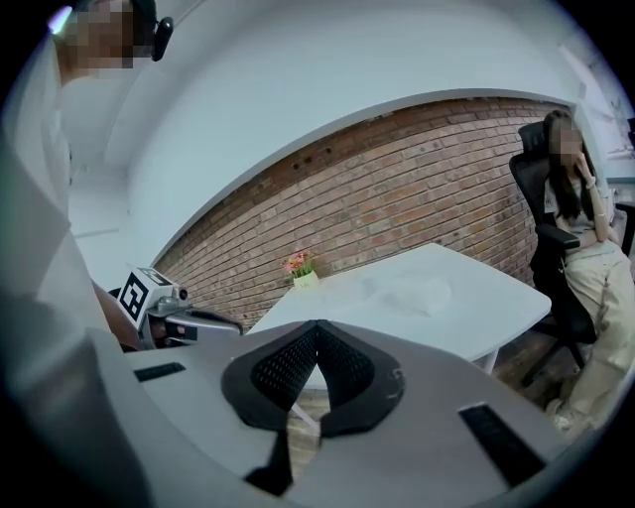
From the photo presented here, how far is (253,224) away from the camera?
2.889 ft

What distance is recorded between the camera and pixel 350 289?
21.51 inches

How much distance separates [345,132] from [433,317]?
2.803ft

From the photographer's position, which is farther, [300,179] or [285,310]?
[300,179]

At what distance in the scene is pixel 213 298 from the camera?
113.3cm

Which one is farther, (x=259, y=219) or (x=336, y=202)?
(x=259, y=219)

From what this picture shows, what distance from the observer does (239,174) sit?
686 mm

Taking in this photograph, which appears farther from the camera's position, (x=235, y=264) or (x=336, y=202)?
(x=235, y=264)

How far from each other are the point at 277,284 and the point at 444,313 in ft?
2.82

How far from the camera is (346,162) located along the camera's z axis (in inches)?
26.87

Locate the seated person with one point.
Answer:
[580, 229]

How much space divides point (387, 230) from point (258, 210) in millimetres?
731

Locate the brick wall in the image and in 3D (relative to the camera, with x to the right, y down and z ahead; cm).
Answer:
(417, 190), at (47.8, -30.4, 62.7)

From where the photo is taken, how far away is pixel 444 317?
23.1 cm

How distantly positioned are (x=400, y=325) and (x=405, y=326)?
1.2 cm

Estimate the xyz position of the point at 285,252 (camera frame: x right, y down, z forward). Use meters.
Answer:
(-0.195, 0.000, 0.862)

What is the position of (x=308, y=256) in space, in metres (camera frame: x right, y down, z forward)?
(-0.052, 0.020, 0.725)

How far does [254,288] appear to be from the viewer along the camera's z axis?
38.50 inches

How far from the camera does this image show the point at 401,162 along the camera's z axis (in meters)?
0.62
